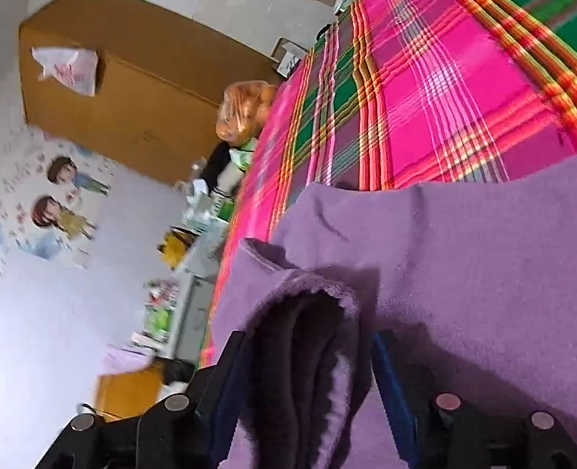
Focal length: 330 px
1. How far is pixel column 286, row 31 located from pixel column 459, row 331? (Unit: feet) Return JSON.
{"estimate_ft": 6.1}
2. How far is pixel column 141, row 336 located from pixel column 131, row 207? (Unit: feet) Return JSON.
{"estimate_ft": 2.7}
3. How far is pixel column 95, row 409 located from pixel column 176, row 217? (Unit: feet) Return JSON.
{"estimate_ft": 4.1}
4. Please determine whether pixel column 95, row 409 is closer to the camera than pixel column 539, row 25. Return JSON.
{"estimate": false}
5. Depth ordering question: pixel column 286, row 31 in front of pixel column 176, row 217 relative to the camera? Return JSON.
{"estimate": true}
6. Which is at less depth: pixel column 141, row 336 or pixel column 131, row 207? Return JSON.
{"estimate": "pixel column 141, row 336"}
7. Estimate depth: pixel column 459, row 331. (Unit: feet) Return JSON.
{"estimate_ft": 0.3}
